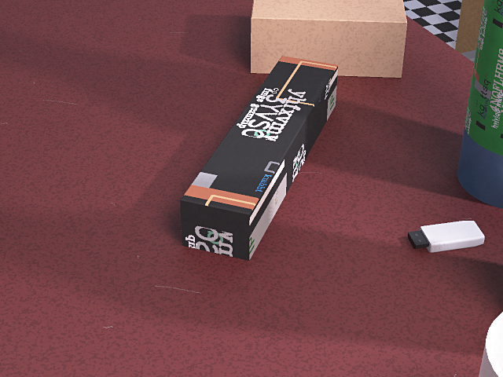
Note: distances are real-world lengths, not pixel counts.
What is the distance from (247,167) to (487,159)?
0.516 feet

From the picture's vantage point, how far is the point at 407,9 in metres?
2.851

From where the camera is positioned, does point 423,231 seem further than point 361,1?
No

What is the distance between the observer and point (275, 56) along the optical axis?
30.98 inches

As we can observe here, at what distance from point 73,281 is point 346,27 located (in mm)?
320

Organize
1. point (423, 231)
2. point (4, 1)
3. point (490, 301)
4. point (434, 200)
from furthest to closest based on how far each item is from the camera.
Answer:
point (4, 1) > point (434, 200) > point (423, 231) > point (490, 301)

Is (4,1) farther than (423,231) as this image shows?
Yes

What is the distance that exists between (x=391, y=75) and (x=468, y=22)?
1.841m

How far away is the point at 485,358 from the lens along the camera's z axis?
39.5 centimetres

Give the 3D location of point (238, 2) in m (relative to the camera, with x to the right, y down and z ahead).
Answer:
(-0.012, -0.175, 0.914)

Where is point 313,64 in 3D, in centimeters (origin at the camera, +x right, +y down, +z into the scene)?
(4.7, -9.4, 73.4)

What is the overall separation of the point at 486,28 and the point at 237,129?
0.573ft

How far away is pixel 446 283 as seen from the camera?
58.1cm

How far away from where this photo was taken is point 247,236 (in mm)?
586

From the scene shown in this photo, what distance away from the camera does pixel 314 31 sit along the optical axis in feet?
2.534

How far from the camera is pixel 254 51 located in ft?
2.577

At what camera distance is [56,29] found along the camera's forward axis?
86.3cm
